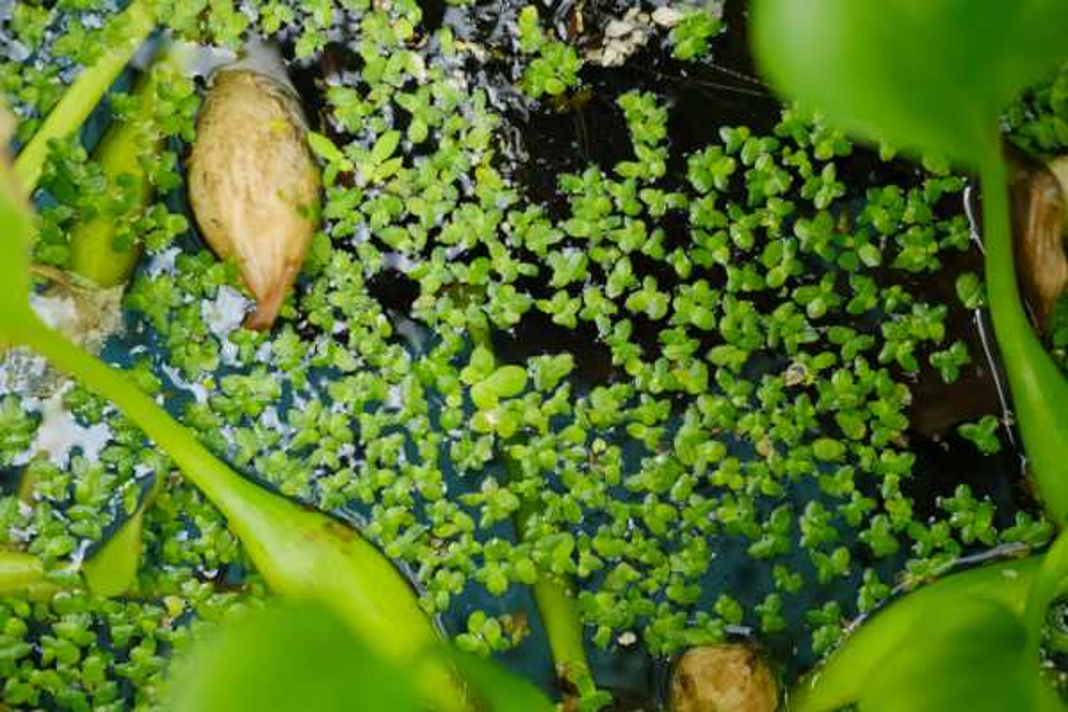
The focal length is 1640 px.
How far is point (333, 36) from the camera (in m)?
0.271
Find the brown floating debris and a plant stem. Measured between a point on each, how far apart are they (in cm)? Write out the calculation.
Brown floating debris: pixel (257, 180), depth ≈ 25.8 cm
Plant stem: pixel (282, 531), depth ≈ 24.4 cm
Difference in the image plane ≈ 5.4 cm
Depth difference = 25.8 - 24.4 = 1.4 cm
Straight-line distance = √(difference in the image plane² + depth difference²) = √(5.4² + 1.4²) = 5.6 cm
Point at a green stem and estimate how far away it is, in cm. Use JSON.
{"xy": [550, 588], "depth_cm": 26.5}
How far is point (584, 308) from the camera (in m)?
0.268
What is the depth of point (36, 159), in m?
0.259
